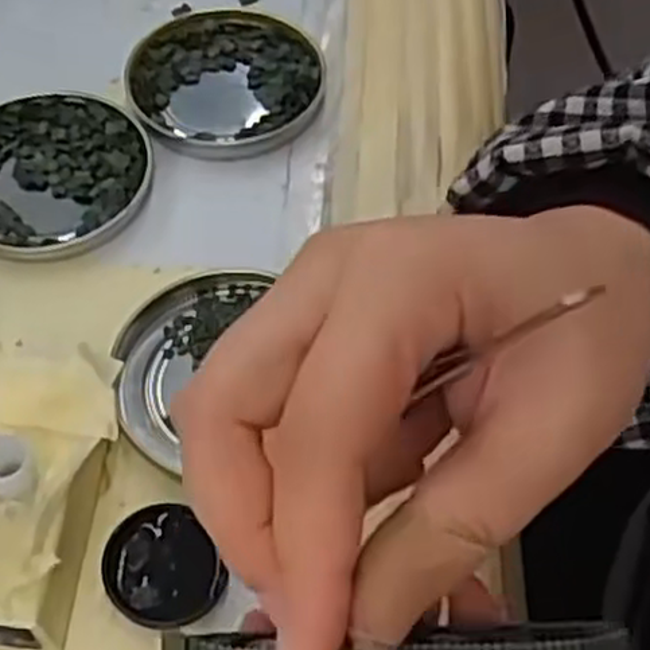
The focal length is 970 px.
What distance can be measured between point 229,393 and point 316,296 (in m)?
0.026

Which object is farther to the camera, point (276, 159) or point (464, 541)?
point (276, 159)

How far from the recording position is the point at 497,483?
7.59 inches

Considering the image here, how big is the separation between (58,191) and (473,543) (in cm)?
23.6

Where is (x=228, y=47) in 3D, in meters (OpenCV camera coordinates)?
(-0.041, -0.117, 0.407)

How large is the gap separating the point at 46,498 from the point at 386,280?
0.405 ft

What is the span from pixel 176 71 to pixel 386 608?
276mm

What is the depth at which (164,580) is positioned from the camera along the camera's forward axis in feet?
0.916

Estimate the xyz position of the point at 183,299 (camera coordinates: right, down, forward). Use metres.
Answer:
(-0.049, -0.009, 0.331)

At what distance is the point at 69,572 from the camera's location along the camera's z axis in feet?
0.841

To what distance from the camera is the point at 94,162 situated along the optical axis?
1.196 ft

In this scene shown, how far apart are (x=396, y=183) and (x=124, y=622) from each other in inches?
7.24

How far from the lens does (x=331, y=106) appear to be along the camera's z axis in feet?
1.276

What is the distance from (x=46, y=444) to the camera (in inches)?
10.46

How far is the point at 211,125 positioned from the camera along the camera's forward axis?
15.09 inches

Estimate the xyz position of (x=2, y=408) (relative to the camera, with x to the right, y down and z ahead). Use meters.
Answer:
(-0.093, 0.024, 0.272)

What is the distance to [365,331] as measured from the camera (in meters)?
0.187

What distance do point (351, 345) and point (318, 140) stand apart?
207mm

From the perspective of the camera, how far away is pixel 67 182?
0.363 metres
